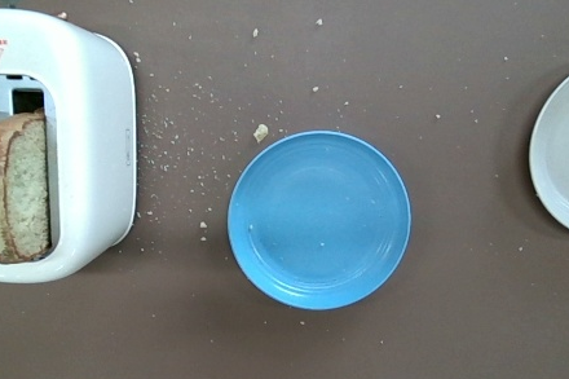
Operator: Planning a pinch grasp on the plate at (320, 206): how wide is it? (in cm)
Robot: 19.7
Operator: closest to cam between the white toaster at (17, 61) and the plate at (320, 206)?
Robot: white toaster
